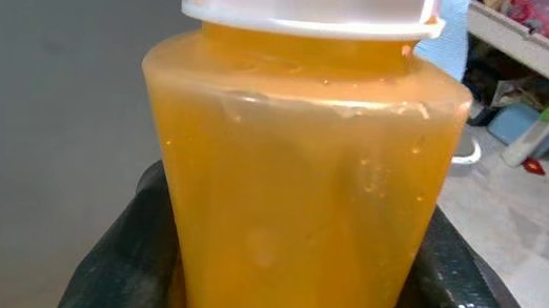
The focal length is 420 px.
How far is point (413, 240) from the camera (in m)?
0.06
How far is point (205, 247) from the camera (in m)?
0.06
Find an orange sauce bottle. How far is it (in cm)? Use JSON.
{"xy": [304, 216], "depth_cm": 5.6}
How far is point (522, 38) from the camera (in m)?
1.29
